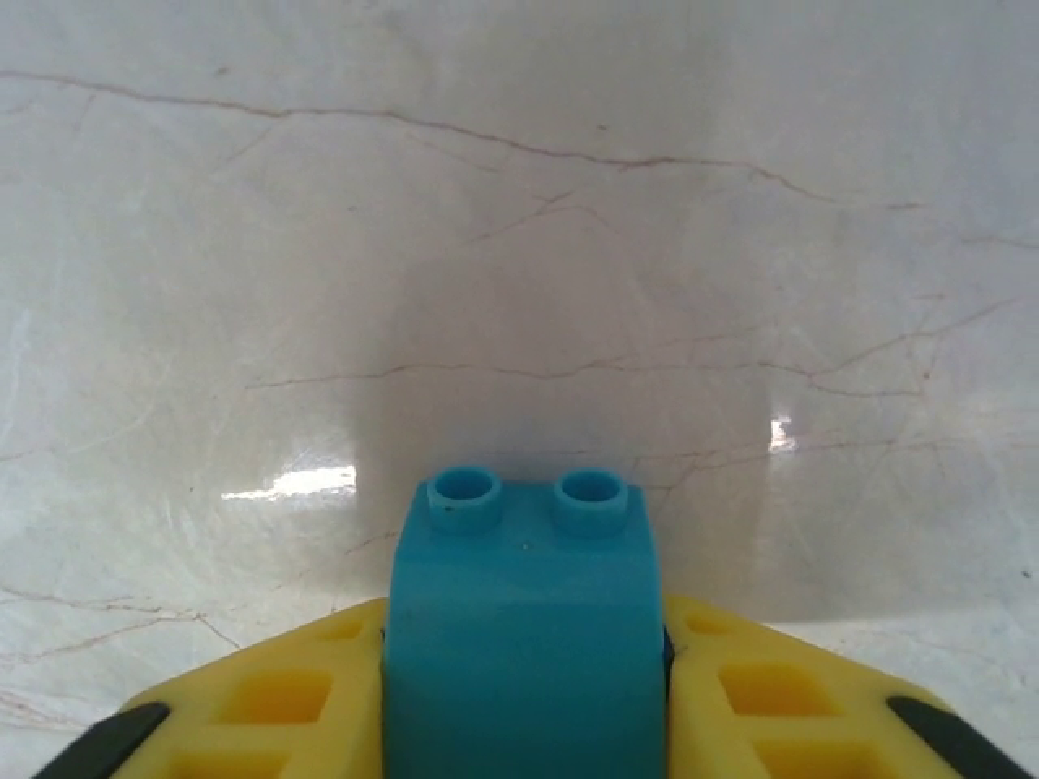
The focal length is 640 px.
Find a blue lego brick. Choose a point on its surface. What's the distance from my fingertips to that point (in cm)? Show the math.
Where the fingertips would meet: pixel (522, 632), depth ≈ 9.3 cm
Blue lego brick: pixel (525, 648), depth ≈ 7.0 cm
Ahead = object depth − fingertip depth = 7.0 − 9.3 = -2.3 cm
Right of the fingertips ≈ 0.0 cm
Down from the fingertips ≈ -0.7 cm
Total distance = √(ahead² + right² + down²) = √((-2.3)² + 0.0² + (-0.7)²) = 2.4 cm
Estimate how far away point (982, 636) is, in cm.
9.3
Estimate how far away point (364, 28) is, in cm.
6.8
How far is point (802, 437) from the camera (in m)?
0.08
